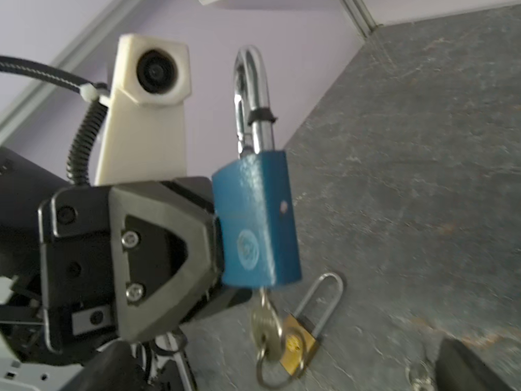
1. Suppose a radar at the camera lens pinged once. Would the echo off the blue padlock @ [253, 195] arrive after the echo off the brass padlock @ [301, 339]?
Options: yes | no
no
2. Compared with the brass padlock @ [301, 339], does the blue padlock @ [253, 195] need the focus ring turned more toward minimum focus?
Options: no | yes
yes
